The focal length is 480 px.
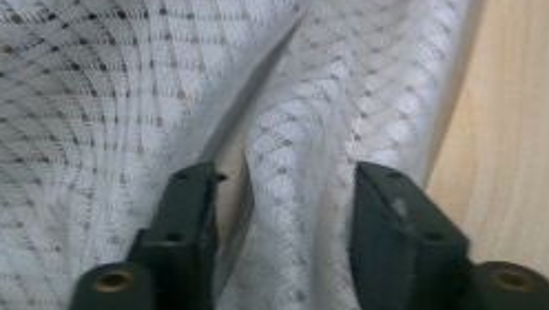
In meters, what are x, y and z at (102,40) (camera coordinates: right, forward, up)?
(-0.036, 0.101, 0.024)

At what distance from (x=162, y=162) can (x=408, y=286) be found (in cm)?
5.5

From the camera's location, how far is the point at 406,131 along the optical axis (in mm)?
106

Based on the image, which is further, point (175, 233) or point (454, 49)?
point (454, 49)

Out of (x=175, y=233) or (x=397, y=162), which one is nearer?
(x=175, y=233)

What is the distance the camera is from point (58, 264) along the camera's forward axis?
0.10 meters

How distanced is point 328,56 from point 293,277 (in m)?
0.05

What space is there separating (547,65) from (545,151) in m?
0.03

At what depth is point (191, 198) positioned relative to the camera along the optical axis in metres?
0.08

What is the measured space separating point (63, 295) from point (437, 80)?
0.10 meters

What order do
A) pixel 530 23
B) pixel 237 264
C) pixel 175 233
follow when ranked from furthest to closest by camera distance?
pixel 530 23, pixel 237 264, pixel 175 233

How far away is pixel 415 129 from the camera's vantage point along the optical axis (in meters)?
0.11

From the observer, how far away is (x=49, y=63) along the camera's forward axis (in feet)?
0.32

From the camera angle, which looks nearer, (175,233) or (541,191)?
(175,233)

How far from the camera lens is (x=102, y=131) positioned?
0.346 ft

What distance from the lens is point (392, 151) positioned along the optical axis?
0.10 meters

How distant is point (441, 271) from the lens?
0.07m

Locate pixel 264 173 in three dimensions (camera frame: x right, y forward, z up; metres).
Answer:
(-0.002, 0.098, -0.004)

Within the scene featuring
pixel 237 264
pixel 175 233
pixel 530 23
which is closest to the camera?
pixel 175 233

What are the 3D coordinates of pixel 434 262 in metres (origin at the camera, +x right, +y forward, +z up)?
(0.023, 0.071, -0.016)

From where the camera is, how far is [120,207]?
0.10 meters

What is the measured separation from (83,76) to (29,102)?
13mm
